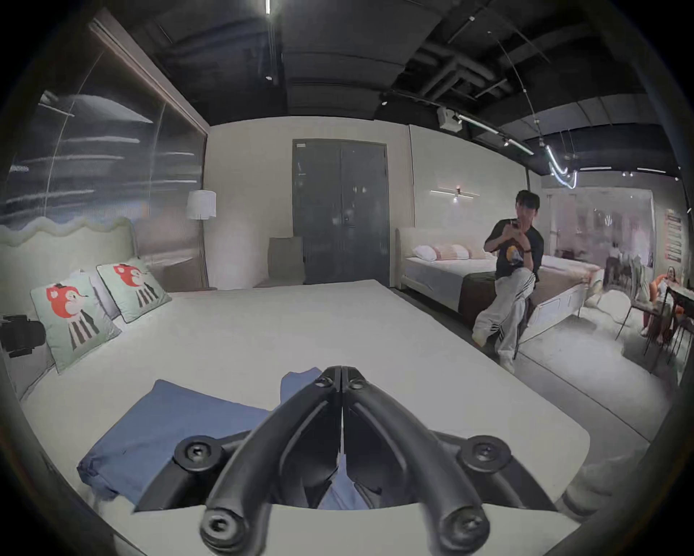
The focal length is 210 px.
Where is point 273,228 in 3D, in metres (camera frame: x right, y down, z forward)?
(-1.037, -0.714, 2.704)

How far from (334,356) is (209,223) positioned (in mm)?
2926

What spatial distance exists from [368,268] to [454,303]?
1.555 metres

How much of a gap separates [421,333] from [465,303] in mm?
1253

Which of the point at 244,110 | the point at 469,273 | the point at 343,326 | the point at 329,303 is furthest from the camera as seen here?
the point at 244,110

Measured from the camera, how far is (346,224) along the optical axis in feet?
9.591

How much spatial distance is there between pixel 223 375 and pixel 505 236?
1.743m

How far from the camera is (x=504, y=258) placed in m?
1.316

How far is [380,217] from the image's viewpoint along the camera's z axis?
2.997m

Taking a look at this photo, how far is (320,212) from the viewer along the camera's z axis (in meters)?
2.811

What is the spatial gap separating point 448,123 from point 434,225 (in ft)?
6.538

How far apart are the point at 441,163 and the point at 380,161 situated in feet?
3.859

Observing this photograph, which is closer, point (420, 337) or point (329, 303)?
point (420, 337)

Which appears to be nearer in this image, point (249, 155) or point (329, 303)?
point (329, 303)

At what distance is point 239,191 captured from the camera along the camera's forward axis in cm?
249.6

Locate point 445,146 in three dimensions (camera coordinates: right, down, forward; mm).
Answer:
(1768, -2388, 2939)

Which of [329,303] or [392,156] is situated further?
[392,156]

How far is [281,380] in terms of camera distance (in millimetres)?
441

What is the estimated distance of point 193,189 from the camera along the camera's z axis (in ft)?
6.920

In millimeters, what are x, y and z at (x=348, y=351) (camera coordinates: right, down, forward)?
(5, 211, 576)

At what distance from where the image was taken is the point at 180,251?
188.6cm

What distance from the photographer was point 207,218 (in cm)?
192.0

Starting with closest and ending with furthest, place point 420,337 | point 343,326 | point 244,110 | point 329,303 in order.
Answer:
point 420,337, point 343,326, point 329,303, point 244,110
